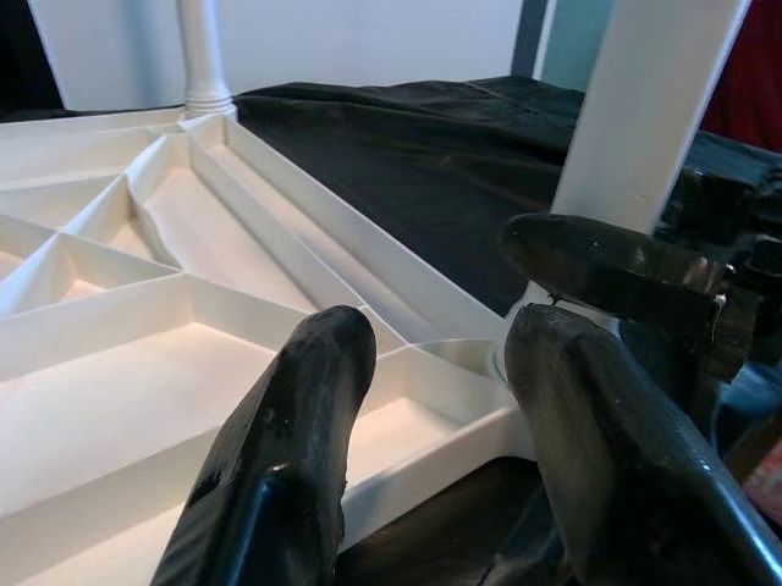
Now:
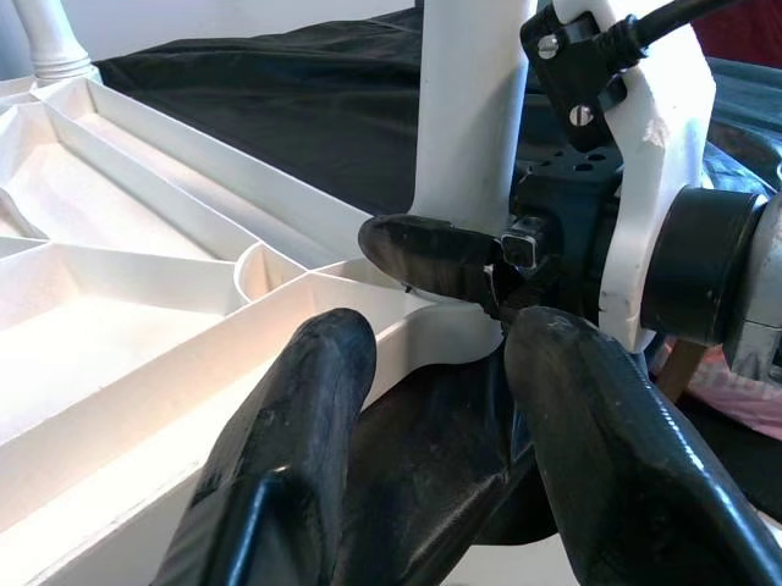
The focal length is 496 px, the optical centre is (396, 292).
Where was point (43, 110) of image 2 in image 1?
[186, 141]
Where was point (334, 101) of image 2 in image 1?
[432, 159]
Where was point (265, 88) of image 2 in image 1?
[370, 138]
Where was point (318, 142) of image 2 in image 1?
[416, 196]
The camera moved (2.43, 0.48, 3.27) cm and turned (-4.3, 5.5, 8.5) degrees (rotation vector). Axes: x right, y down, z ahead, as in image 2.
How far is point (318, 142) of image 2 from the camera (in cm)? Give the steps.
Same point in image 1: (416, 196)
Lens distortion: small
Without the rotation = (416, 196) rotated by (4.3, -5.5, -8.5) degrees = (351, 158)
Parallax in x = 351 - 318 = 33 px
Pixels from centre = 351 - 396 = -45 px
Depth = (focal length · move right - pixels from centre · move ahead) / parallax = (496 · 2.43 - (-45) · 3.27) / 33 = (1205.28 - (-147.15)) / 33 = 1352.43 / 33 = 41.0 cm
